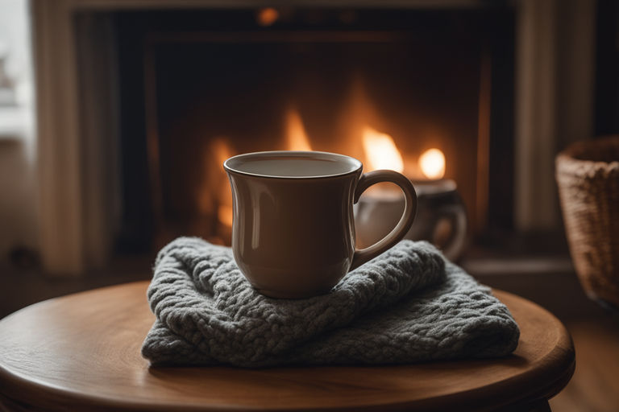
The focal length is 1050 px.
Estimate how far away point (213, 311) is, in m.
0.69
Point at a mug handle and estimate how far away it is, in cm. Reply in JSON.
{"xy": [403, 220], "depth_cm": 72.9}
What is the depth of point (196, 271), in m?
0.75
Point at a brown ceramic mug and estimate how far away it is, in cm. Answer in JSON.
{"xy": [304, 219], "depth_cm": 68.9}
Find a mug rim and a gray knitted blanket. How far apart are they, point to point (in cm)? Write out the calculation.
Mug rim: at (292, 154), depth ≈ 74.4 cm
Gray knitted blanket: at (322, 324), depth ≈ 68.1 cm
Offset in the image plane ≈ 11.6 cm
Depth offset = 74.4 - 68.1 = 6.3 cm
Distance = sqrt(offset in the image plane^2 + depth offset^2) = sqrt(11.6^2 + 6.3^2) = 13.2 cm
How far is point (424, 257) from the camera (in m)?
0.75
